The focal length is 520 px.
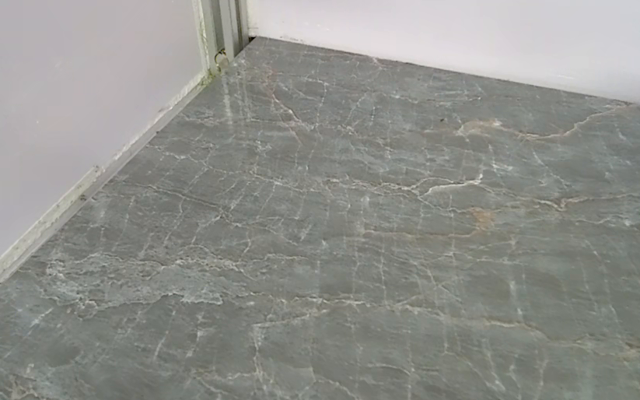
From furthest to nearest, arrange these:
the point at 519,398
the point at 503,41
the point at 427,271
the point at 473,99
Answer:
the point at 503,41
the point at 473,99
the point at 427,271
the point at 519,398

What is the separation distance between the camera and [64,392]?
22.1 cm

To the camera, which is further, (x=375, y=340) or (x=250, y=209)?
(x=250, y=209)

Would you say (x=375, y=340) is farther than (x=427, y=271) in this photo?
No

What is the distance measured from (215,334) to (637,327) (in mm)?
194

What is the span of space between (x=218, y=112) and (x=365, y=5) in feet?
0.53

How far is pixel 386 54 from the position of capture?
18.26 inches

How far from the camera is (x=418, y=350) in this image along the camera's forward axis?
235mm

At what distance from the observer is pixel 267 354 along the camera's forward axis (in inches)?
9.20

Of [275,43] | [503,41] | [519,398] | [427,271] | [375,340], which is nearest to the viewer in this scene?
[519,398]

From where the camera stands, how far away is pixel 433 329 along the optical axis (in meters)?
0.24

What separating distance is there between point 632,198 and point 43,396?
322 mm

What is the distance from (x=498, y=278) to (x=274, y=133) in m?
0.17

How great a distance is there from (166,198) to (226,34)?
215 mm

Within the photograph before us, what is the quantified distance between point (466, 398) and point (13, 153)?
0.912ft

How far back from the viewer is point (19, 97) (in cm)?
30.6

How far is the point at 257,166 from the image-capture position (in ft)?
1.10

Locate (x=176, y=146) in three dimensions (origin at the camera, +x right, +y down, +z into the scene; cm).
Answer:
(-9.7, -3.3, 35.2)

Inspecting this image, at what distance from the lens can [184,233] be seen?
291 mm

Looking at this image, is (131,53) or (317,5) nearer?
(131,53)

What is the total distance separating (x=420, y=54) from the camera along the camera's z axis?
454mm

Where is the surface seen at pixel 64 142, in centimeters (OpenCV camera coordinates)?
(-16.9, -3.5, 34.3)

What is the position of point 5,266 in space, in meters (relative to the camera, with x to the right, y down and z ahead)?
(-0.177, 0.035, 0.289)
